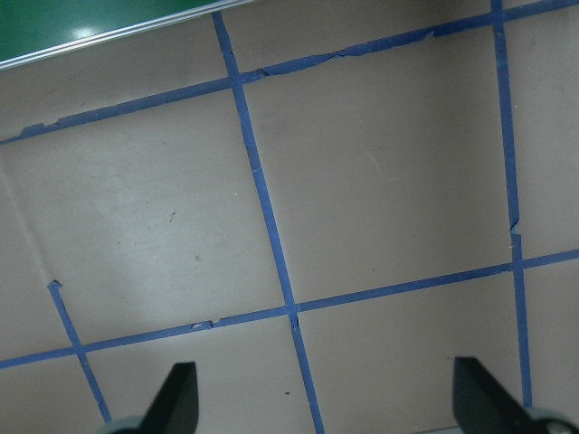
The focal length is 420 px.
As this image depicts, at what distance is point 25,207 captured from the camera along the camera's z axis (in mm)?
428

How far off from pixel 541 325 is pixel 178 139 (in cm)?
43.0

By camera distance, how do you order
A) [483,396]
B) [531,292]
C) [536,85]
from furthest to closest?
1. [531,292]
2. [536,85]
3. [483,396]

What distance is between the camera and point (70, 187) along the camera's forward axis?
421 millimetres

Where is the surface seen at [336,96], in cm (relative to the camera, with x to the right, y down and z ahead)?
(4.0, -11.2, 39.0)

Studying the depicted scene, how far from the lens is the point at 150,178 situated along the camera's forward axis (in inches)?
16.39

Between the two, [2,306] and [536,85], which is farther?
[2,306]

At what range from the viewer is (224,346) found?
0.47 meters

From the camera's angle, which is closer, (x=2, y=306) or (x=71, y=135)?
(x=71, y=135)

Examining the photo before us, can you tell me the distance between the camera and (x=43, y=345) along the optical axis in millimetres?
475

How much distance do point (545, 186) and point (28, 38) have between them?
0.47 m

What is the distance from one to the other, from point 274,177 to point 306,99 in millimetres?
80

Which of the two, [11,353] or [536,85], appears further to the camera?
[11,353]

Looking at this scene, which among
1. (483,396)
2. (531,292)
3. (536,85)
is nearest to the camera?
(483,396)

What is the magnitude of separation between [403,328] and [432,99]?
0.24 m

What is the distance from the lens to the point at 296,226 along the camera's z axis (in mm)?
428

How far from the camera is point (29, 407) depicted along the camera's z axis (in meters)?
0.50

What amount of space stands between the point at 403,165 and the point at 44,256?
38.4 centimetres

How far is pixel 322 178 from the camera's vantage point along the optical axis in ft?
1.35

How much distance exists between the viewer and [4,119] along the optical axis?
40.2 centimetres

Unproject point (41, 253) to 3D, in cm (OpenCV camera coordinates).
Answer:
(-26.7, 3.9, 44.2)

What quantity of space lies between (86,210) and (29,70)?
0.14 metres

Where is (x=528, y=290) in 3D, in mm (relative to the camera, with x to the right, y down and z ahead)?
(250, 79, 443)
